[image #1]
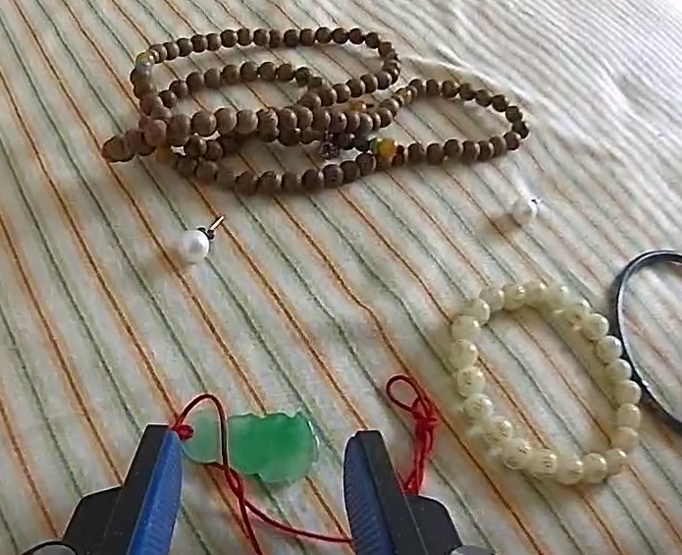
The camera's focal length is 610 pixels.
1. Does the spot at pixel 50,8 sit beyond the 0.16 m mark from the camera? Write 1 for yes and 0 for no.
1
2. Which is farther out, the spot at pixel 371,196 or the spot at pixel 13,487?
The spot at pixel 371,196 is the farther one.
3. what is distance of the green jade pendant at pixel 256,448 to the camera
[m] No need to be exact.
It's 0.13 m away.
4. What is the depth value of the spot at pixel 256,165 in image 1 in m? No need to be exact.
About 0.18 m.
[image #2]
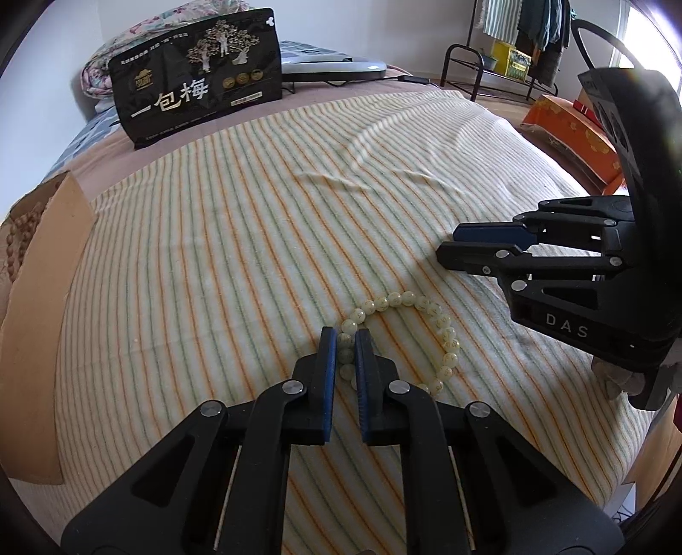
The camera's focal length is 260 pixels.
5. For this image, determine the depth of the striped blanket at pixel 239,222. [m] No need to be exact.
It's about 0.16 m away.
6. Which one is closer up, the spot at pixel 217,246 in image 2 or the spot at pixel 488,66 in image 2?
The nearer one is the spot at pixel 217,246 in image 2.
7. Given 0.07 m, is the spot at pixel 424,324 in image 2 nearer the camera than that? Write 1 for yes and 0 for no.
0
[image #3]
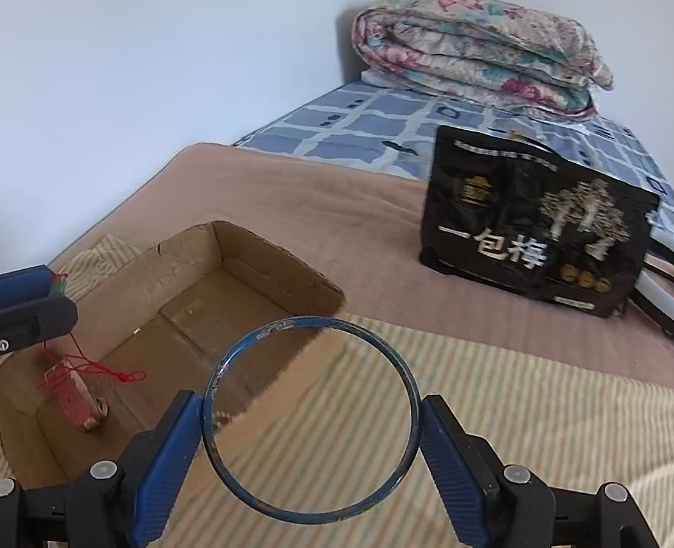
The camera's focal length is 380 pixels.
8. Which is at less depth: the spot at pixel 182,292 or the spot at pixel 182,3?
That's the spot at pixel 182,292.
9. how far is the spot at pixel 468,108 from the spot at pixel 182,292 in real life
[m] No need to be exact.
About 0.86 m, straight-line.
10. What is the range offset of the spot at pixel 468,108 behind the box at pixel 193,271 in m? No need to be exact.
It's 0.54 m farther away.
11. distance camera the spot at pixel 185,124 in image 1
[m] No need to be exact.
Estimated at 0.17 m.
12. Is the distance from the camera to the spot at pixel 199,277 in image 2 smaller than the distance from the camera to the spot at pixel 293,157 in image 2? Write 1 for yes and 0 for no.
1
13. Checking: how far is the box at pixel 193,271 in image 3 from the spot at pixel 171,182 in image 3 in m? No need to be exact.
It comes to 0.25 m.
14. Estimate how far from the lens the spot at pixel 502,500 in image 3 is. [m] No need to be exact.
0.06 m.
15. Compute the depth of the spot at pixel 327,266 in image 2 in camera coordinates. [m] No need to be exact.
Close to 0.15 m.
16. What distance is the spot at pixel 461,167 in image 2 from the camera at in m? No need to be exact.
I'd estimate 0.22 m.
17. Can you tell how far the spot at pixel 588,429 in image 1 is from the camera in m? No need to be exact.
0.15 m.
